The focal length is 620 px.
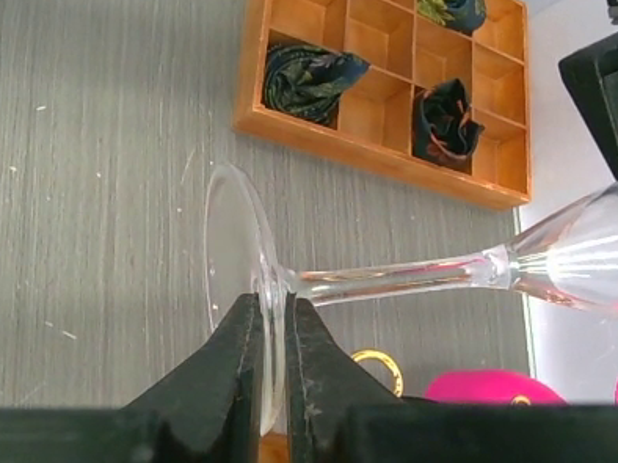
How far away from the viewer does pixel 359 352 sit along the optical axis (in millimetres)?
588

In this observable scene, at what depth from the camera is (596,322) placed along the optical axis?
2.197 ft

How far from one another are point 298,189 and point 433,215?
169mm

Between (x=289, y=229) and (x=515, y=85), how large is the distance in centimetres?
35.6

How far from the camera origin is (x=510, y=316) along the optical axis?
707 millimetres

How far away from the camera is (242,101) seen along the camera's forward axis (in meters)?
0.561

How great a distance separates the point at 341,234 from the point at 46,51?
0.313 metres

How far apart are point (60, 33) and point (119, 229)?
0.175 meters

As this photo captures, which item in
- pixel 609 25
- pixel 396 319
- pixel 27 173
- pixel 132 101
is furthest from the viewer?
pixel 609 25

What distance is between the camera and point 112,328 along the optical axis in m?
0.480

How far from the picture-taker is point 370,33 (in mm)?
682

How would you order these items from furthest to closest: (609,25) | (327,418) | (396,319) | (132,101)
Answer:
(609,25), (396,319), (132,101), (327,418)

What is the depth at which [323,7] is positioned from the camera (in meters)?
0.653

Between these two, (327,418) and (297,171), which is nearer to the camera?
(327,418)

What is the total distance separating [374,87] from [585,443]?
630 mm

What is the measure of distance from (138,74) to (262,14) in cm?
12.6

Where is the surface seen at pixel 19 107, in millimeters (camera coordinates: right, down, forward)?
(-231, -99, 479)

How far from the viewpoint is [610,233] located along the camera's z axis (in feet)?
0.605

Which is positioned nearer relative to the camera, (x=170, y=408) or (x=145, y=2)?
(x=170, y=408)

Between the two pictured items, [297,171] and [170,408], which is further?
[297,171]

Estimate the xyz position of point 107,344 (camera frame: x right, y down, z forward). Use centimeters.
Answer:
(-15.8, 8.9, 47.6)

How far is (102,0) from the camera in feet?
1.758

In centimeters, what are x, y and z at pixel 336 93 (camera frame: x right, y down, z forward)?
(2.4, -12.3, 55.2)
